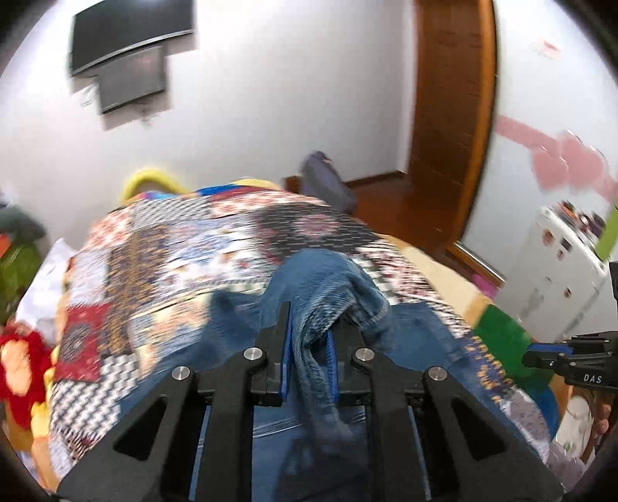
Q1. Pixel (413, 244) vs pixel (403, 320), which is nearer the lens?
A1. Pixel (403, 320)

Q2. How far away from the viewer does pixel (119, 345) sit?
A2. 29cm

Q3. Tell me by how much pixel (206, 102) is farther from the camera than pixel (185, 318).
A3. 76cm

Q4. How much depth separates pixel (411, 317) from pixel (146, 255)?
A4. 14cm

